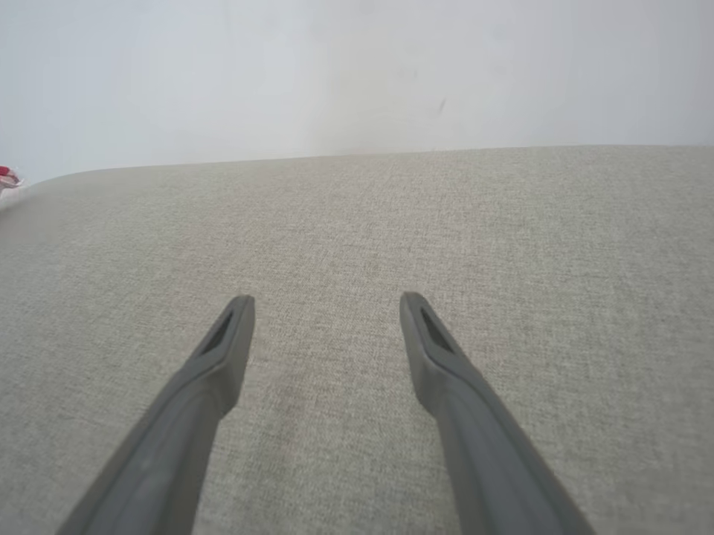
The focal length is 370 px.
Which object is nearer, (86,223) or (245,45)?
(86,223)

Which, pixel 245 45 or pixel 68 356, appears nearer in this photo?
pixel 68 356

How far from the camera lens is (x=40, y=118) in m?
0.651

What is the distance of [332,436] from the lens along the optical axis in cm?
11.3

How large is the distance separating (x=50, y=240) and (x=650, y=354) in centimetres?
35.5

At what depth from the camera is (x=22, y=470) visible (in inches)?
4.60

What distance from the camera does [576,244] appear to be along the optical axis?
0.173 meters

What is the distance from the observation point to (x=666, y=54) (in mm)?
369

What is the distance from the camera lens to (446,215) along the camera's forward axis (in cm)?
21.2

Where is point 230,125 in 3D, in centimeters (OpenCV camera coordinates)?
(-18.6, -21.1, 55.1)

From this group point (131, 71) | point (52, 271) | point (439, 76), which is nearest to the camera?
point (52, 271)

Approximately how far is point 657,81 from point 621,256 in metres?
0.342

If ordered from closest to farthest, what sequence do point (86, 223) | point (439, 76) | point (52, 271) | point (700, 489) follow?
point (700, 489) < point (52, 271) < point (86, 223) < point (439, 76)

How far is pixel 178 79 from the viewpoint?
21.05 inches

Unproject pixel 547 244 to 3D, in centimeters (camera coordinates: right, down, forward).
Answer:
(8.9, -1.0, 17.6)

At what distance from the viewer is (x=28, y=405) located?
0.455 ft

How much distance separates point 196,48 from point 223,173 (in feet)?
0.931

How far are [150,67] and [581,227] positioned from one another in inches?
23.89

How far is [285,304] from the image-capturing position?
0.166 meters

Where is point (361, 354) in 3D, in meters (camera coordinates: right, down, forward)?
(0.002, 0.033, 0.138)

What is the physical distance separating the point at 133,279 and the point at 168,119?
0.476m

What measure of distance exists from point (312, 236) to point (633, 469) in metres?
0.169

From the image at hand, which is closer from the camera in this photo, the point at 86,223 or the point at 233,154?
the point at 86,223
